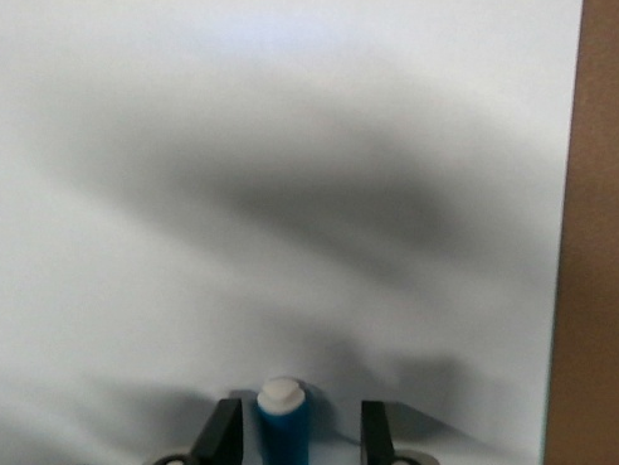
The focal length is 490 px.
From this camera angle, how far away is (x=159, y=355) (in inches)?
6.45

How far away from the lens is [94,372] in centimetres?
16.8

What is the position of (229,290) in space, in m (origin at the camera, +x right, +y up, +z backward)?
(-0.025, -0.019, -0.156)

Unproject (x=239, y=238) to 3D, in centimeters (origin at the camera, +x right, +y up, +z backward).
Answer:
(-2.1, -0.2, -15.2)

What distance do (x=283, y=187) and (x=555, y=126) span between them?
0.264 ft

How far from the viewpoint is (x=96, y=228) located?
0.514 feet

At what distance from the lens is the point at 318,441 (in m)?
0.165

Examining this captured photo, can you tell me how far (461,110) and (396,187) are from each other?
2.8 cm

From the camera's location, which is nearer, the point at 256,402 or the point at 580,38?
the point at 580,38

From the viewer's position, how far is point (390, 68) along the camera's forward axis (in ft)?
0.451

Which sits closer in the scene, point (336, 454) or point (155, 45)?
point (155, 45)

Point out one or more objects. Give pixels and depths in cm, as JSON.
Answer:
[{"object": "white notepad", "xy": [247, 177], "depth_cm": 14.8}]

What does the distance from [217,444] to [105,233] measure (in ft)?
0.243

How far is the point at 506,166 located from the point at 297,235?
6.5 cm

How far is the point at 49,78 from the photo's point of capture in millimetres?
148

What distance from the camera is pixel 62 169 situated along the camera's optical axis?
0.154 m

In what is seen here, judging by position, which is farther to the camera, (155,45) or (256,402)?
(256,402)

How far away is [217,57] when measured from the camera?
14.2 centimetres
